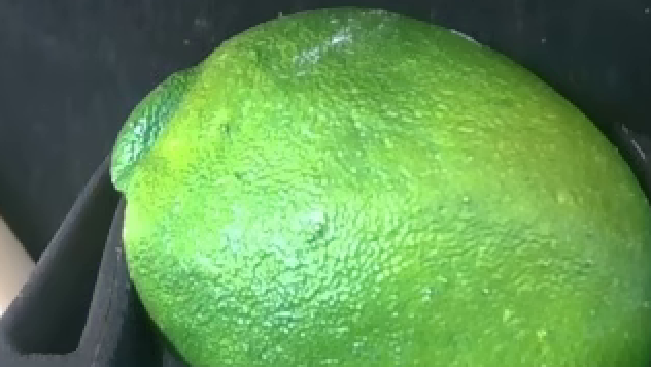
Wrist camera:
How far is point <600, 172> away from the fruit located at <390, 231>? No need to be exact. approximately 3 cm
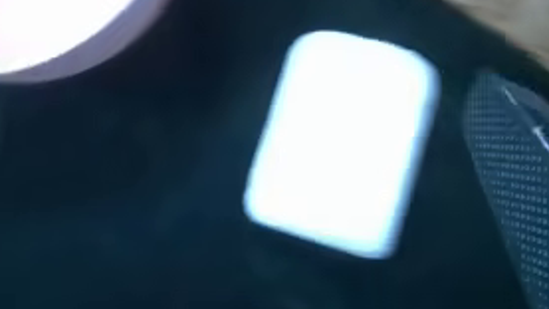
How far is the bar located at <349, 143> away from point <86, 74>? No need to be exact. approximately 13 cm
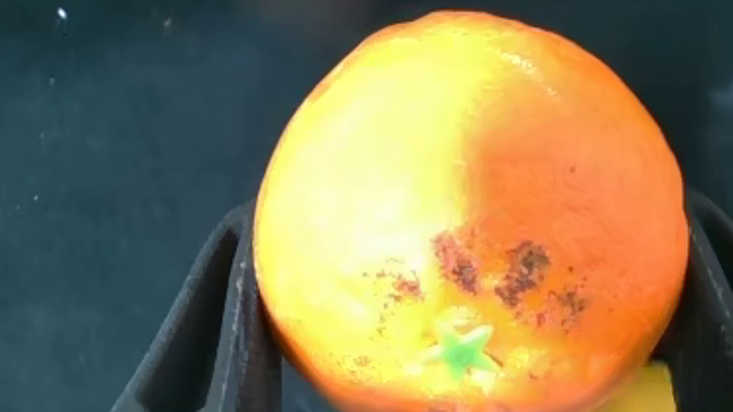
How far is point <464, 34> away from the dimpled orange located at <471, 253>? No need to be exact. approximately 3 cm
